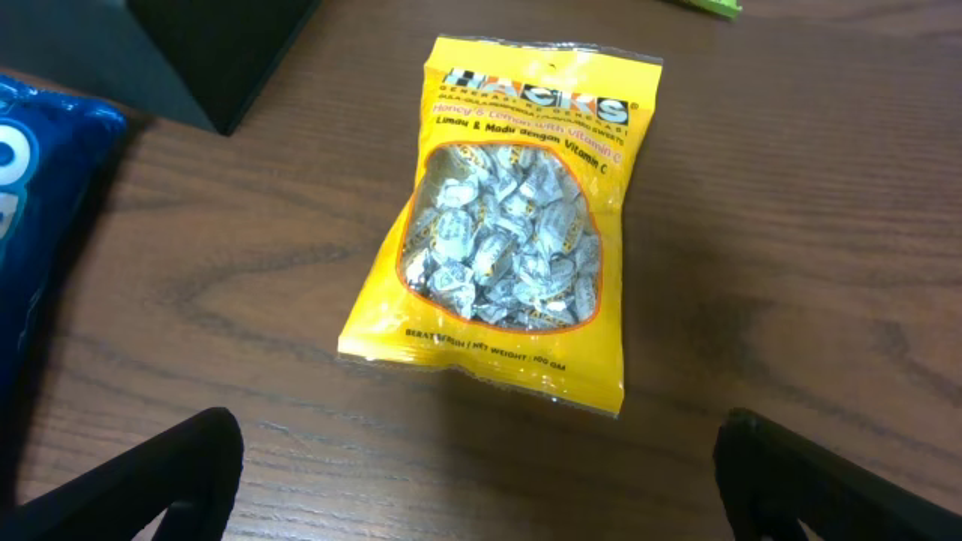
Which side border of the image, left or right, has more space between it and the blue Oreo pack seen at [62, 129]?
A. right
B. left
A

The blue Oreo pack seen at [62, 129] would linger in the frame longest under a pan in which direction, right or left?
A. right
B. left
B

